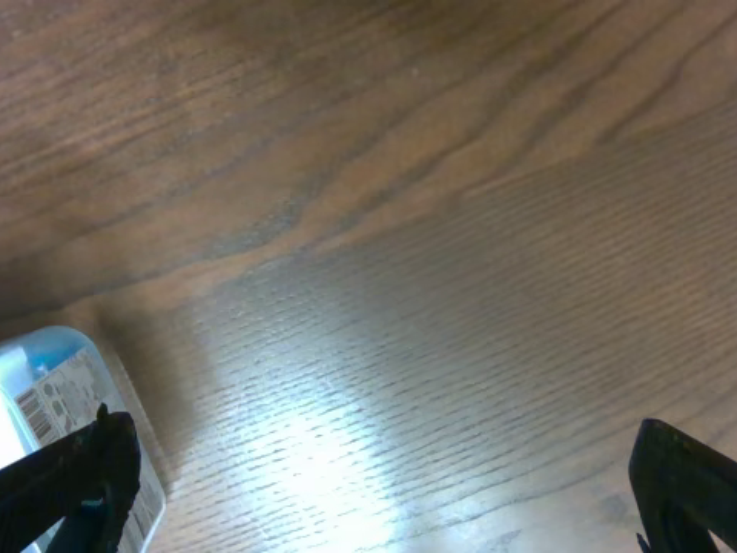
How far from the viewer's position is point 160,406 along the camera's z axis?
0.252 meters

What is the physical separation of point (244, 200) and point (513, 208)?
126 mm

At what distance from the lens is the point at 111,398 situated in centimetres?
23.6

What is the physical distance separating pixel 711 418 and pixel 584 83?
0.613 feet

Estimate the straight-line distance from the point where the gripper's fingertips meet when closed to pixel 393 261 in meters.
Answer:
0.149

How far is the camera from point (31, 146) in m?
0.225

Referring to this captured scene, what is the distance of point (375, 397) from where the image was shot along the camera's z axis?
252mm

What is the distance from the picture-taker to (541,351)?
24.8cm

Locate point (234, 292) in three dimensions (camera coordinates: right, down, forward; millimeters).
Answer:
(-64, 8, 240)

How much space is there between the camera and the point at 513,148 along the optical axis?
228 mm

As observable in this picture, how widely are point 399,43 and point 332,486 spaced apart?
0.219 metres

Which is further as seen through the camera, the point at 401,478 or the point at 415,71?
the point at 401,478

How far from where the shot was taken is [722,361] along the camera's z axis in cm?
25.1

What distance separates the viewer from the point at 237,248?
0.775 ft

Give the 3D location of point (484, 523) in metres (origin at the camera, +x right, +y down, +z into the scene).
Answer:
(0.063, 0.134, 0.267)

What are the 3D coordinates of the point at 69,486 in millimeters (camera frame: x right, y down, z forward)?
(-45, 32, 76)

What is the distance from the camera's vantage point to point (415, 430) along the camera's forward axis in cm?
25.6

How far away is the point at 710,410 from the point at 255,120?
0.273m

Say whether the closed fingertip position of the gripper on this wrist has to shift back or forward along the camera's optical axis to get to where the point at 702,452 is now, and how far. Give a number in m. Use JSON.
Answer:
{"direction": "back", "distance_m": 0.018}

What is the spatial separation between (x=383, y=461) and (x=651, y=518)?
0.606 feet

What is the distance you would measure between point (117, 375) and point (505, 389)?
0.194 meters

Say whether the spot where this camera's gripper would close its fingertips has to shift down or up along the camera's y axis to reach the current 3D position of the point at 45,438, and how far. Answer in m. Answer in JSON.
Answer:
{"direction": "down", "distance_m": 0.026}

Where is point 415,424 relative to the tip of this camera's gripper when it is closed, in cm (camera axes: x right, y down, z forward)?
(2.1, 4.2, 16.0)

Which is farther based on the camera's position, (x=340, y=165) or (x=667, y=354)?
(x=667, y=354)

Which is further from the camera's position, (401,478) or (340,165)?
(401,478)
